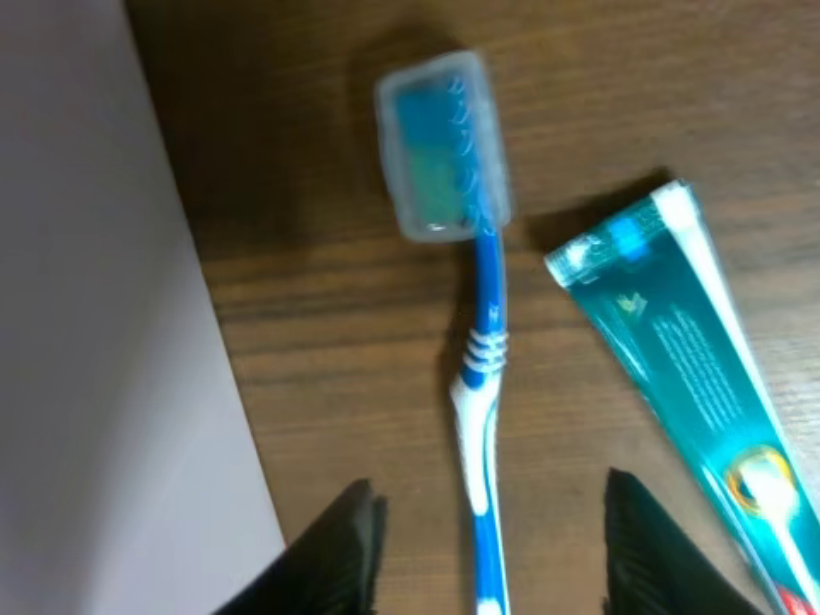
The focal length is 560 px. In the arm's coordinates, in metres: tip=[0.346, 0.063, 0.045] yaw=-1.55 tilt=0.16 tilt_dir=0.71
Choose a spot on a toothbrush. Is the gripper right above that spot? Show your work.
Toothbrush: at (477, 386)
Spot straight below the gripper: (490, 381)
Gap right in the picture ≈ -0.003 m
Gap up in the picture ≈ -0.002 m
Picture right, in the arm's axes = (cos(yaw), sin(yaw)) = (cos(-1.55), sin(-1.55)) = (0.021, -1.000)
Picture up, in the arm's axes = (-sin(yaw), cos(yaw)) = (1.000, 0.021)
Move = gap right · picture right + gap up · picture up = -0.003 · (0.021, -1.000) + (-0.002) · (1.000, 0.021) = (-0.002, 0.003) m
New position = tip + move = (0.346, 0.063) + (-0.002, 0.003) = (0.344, 0.066) m
Distance to move = √((-0.002)² + 0.003²) = 0.004 m
Lined up (within 0.02 m)? 0.004 < 0.02, so yes
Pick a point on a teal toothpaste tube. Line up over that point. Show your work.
Teal toothpaste tube: at (636, 270)
Spot straight below the gripper: (490, 381)
Gap right in the picture ≈ 0.033 m
Gap up in the picture ≈ 0.033 m
Picture right, in the arm's axes = (cos(yaw), sin(yaw)) = (cos(-1.55), sin(-1.55)) = (0.021, -1.000)
Picture up, in the arm's axes = (-sin(yaw), cos(yaw)) = (1.000, 0.021)
Move = gap right · picture right + gap up · picture up = 0.033 · (0.021, -1.000) + 0.033 · (1.000, 0.021) = (0.034, -0.032) m
New position = tip + move = (0.346, 0.063) + (0.034, -0.032) = (0.380, 0.031) m
Distance to move = √(0.034² + (-0.032)²) = 0.047 m
Lined up before moving (within 0.02 m)? 0.047 ≥ 0.02, so no
